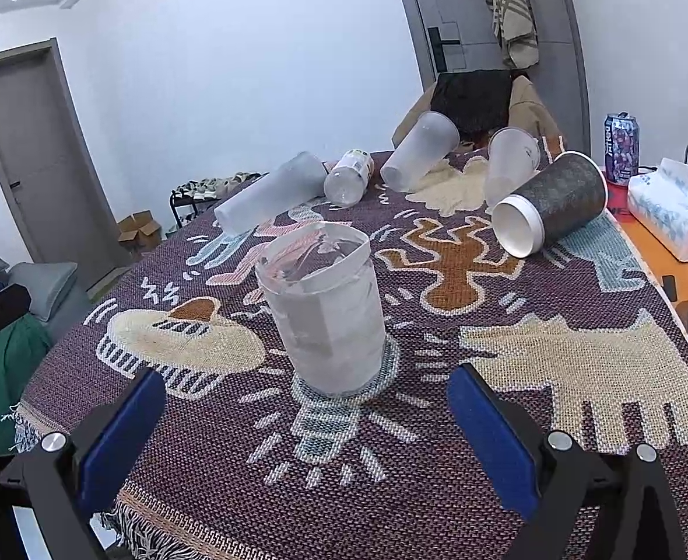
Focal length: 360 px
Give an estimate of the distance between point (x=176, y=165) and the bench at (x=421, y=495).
Approximately 252 cm
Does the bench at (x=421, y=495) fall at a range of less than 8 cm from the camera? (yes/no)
No
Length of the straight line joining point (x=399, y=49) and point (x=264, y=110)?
Approximately 84 cm
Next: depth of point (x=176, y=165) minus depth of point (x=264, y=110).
Approximately 34 cm
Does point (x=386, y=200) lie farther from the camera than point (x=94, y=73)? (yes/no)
No
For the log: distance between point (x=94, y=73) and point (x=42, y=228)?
Approximately 124 cm
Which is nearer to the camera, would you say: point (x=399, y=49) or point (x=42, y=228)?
Point (x=399, y=49)
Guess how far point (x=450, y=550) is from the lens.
Approximately 13 cm
